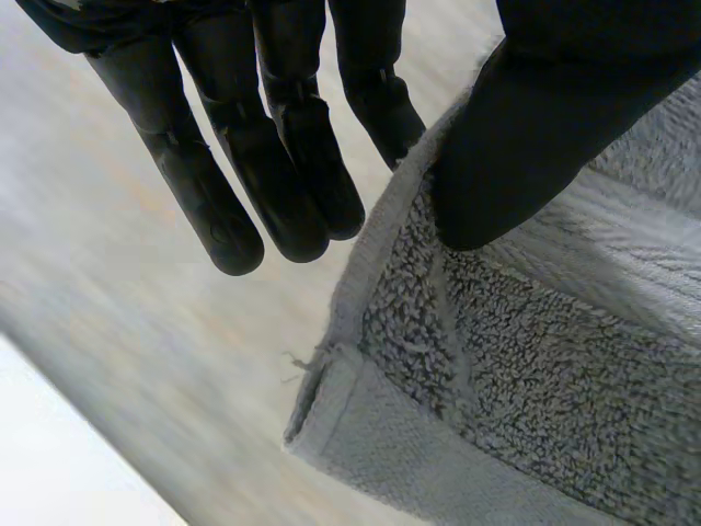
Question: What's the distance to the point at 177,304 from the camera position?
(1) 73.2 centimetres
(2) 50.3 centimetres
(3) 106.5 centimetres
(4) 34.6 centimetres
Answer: 2

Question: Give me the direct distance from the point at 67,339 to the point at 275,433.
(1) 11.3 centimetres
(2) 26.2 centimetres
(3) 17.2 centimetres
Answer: 2

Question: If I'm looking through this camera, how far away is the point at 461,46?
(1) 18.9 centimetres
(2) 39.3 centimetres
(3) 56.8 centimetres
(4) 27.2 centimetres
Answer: 3

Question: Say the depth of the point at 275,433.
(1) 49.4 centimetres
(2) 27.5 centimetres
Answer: 1

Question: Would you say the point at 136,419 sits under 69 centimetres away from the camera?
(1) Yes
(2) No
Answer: 1

